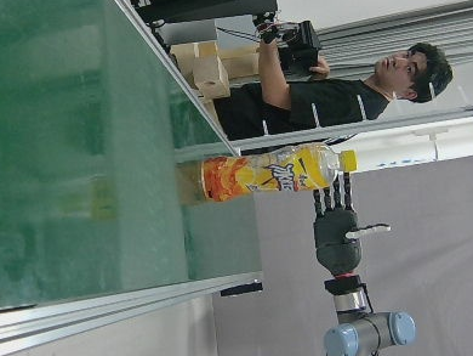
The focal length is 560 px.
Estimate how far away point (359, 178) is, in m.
1.739
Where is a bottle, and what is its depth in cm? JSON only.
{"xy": [260, 170], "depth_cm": 83.1}
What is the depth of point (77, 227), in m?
0.330
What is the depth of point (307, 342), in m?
1.672
